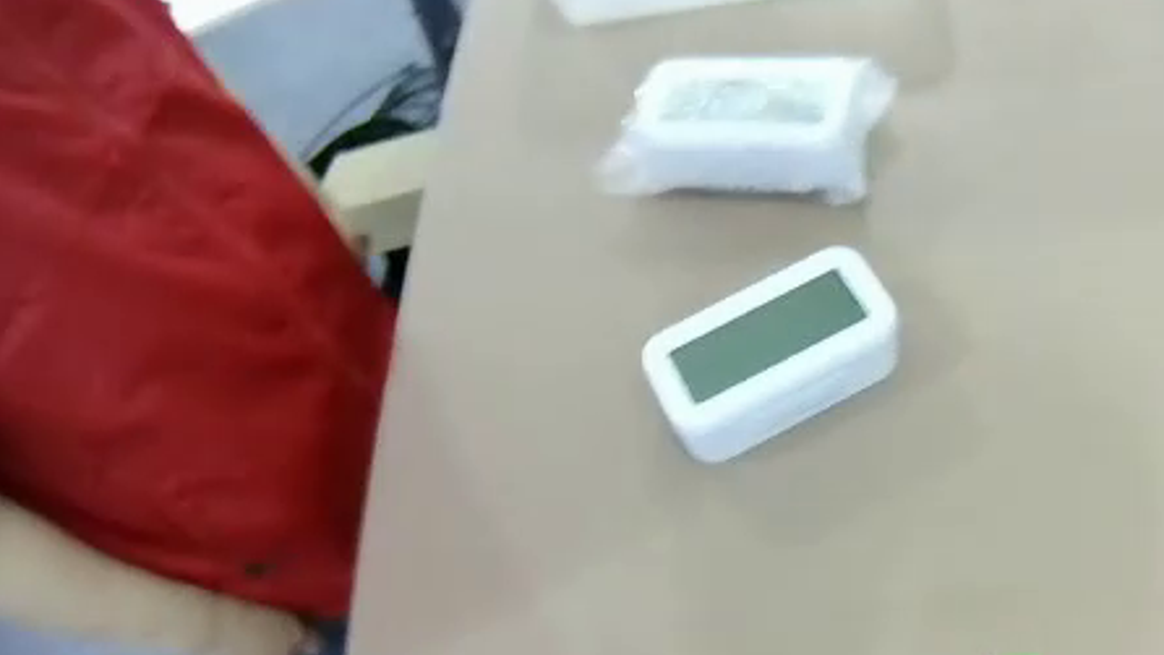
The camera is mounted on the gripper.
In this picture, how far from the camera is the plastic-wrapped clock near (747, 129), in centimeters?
Measured from the camera, the plastic-wrapped clock near (747, 129) is 57.7 centimeters away.

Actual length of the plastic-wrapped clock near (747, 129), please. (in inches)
At its longest, the plastic-wrapped clock near (747, 129) measures roughly 6.4 inches.

